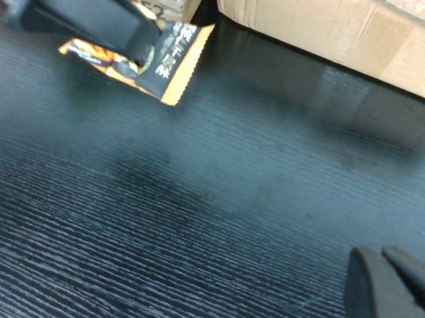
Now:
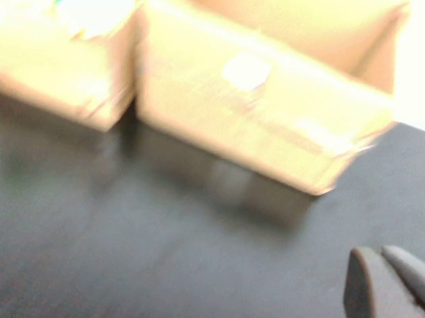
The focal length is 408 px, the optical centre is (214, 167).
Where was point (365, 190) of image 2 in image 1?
out of view
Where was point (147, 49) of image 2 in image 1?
out of view
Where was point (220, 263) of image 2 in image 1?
[333, 205]
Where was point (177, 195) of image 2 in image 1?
[273, 118]
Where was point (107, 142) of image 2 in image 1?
hidden
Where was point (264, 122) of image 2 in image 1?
[402, 9]
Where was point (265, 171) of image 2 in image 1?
[390, 79]
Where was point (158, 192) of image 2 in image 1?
[247, 114]
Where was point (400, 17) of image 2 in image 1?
out of view
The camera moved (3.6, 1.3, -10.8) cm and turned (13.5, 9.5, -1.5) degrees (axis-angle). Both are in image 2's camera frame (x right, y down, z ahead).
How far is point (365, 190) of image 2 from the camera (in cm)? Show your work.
Match in image 1: out of view, so can't triangulate
Estimated depth: about 56.5 cm
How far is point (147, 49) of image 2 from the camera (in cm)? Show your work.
Match in image 1: out of view, so can't triangulate
Estimated depth: about 46.8 cm
